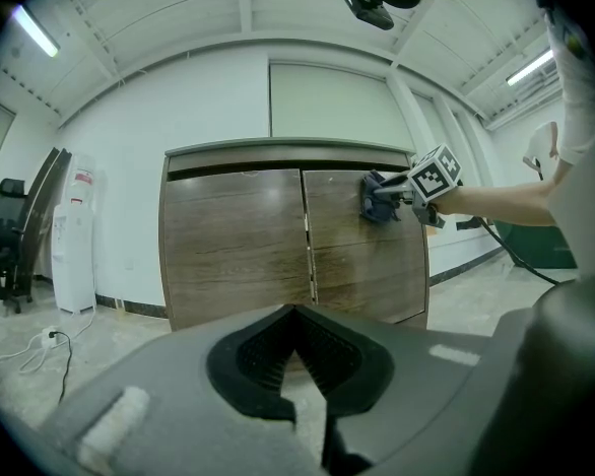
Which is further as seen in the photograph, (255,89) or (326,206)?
(255,89)

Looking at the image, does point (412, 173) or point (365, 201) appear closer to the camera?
point (412, 173)

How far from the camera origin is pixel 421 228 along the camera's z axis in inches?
16.09

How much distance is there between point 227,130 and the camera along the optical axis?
86.9 cm

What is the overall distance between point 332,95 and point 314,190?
61.06 inches

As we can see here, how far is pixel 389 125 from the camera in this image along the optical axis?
4.047 ft

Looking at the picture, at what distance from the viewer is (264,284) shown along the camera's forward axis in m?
0.34

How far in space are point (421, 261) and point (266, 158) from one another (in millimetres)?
538

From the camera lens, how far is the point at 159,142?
78.2cm

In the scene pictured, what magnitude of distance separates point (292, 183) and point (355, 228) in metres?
0.20

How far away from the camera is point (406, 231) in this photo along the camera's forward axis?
0.40m

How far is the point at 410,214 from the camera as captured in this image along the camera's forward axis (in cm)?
40.4

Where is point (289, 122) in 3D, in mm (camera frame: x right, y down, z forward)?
(-53, -980, 1100)

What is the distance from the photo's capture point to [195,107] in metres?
0.83

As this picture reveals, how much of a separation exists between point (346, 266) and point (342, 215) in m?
0.13

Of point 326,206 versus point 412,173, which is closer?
point 412,173

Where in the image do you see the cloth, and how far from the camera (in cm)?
(378, 201), 35.8 cm

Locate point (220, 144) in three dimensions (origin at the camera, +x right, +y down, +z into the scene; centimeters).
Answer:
(-19.5, -24.0, 32.5)

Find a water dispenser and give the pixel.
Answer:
[72,244]
